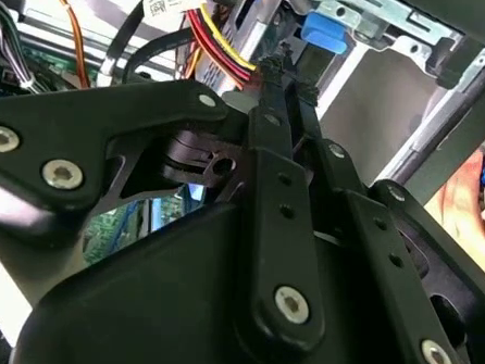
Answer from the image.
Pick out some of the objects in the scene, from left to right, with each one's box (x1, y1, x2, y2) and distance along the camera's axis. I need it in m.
green circuit board: [84, 206, 129, 265]; 0.403 m
black cable bundle: [122, 28, 194, 84]; 0.192 m
blue plastic latch: [301, 12, 347, 54]; 0.156 m

